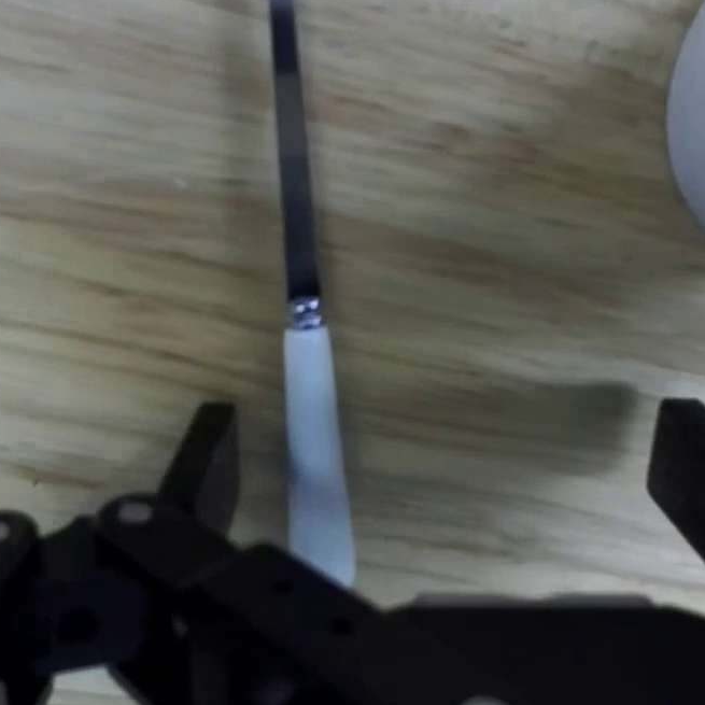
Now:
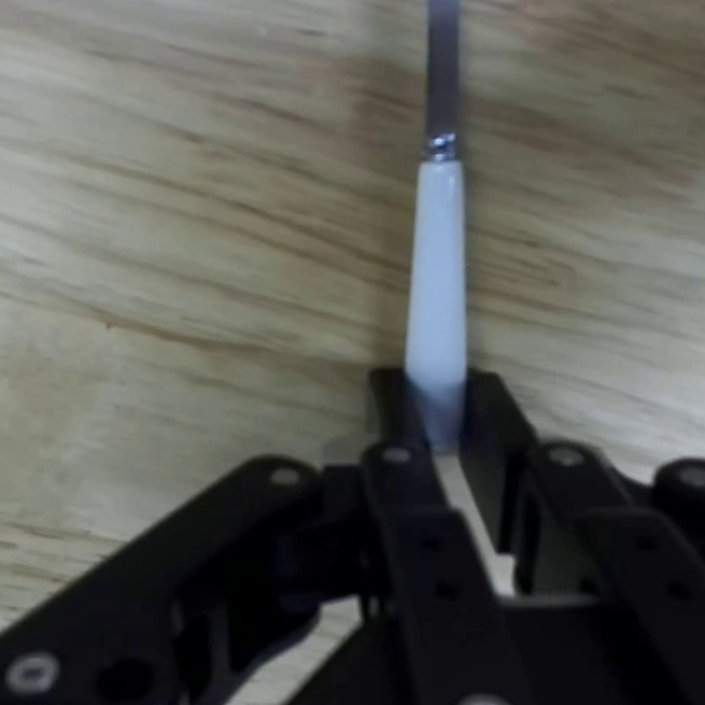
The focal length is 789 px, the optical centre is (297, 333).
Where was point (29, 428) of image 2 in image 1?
out of view
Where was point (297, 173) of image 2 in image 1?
[227, 320]
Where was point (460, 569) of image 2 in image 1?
on the gripper
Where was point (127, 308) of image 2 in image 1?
[55, 463]
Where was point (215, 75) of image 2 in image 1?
[134, 229]
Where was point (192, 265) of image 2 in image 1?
[121, 416]
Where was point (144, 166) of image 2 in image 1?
[64, 322]
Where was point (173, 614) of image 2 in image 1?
on the gripper
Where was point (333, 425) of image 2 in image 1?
hidden
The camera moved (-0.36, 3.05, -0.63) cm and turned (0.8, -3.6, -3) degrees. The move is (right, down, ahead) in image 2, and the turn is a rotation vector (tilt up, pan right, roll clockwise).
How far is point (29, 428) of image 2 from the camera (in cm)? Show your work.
Match in image 1: out of view, so can't triangulate
Depth ~ 17.1 cm
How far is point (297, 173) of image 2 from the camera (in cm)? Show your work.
Match in image 1: (227, 320)
Lens distortion: small
With the camera's turn undone = (227, 320) rotated by (-0.8, 3.6, 3) degrees = (277, 329)
Shift in y = 329 - 173 = 156 px
Pixels from centre = 329 - 333 = -4 px
Depth = (focal length * move down - pixels from centre * move ahead) / shift = (789 * 3.05 - (-4) * (-0.63)) / 156 = (2406.45 - 2.52) / 156 = 2403.93 / 156 = 15.4 cm
